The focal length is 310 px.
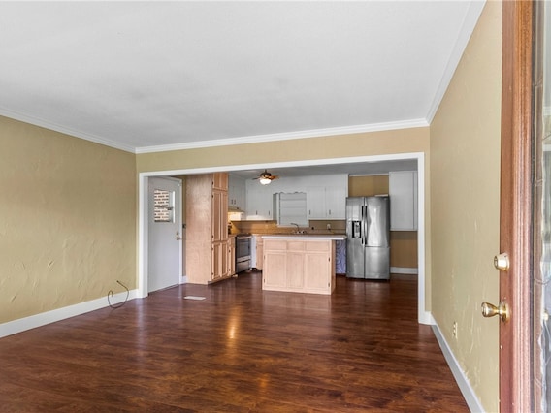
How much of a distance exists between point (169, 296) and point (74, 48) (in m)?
3.89

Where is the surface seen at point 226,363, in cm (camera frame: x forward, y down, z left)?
(270, 136, 42)

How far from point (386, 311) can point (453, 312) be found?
68.9 inches

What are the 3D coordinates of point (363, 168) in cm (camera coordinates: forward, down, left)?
(656, -83, -190)

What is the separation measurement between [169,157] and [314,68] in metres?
3.24

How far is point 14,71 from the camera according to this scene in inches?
100

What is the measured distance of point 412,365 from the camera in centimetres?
257

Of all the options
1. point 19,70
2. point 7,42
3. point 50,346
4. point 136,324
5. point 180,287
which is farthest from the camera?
point 180,287

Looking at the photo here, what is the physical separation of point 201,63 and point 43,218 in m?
2.91

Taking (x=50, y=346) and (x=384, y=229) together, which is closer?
(x=50, y=346)

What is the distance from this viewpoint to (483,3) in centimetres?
161

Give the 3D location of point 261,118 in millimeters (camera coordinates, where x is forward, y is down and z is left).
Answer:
(3624, -1032, 159)

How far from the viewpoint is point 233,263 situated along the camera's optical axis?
6760mm

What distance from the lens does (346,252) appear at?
6.57m

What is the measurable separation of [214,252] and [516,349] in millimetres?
5645

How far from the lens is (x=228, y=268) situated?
6.56 meters

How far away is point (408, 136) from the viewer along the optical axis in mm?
3694

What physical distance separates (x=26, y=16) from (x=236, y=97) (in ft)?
5.16

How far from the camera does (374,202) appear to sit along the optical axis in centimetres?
638

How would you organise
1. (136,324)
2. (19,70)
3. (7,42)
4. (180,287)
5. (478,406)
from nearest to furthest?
(478,406) < (7,42) < (19,70) < (136,324) < (180,287)

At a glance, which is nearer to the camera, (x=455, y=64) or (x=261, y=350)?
(x=455, y=64)

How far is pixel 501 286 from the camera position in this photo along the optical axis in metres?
0.87

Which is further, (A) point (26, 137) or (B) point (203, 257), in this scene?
(B) point (203, 257)
